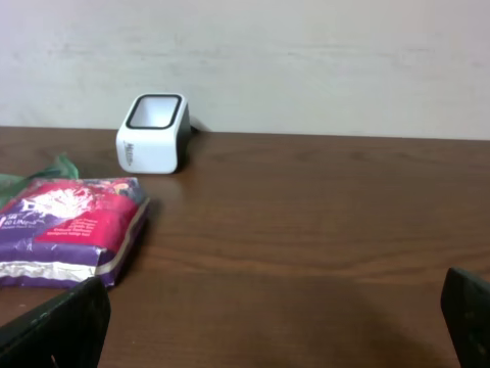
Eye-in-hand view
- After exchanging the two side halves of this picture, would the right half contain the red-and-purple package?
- yes
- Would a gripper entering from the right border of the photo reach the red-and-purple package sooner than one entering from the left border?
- no
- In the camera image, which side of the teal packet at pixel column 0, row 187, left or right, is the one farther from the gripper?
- left
